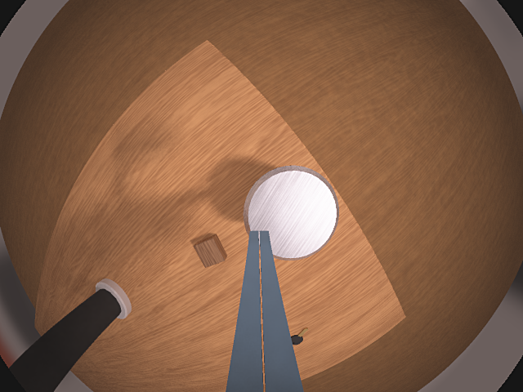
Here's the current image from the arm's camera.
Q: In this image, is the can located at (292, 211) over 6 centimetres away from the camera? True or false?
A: True
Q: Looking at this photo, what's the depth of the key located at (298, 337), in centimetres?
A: About 26.6 centimetres.
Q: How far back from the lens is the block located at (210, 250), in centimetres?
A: 23.4 centimetres.
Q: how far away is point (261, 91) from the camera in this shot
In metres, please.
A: 0.817 metres.
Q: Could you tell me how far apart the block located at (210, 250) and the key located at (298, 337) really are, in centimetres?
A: 22.4 centimetres
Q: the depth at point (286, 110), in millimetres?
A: Point (286, 110) sits about 825 millimetres away.
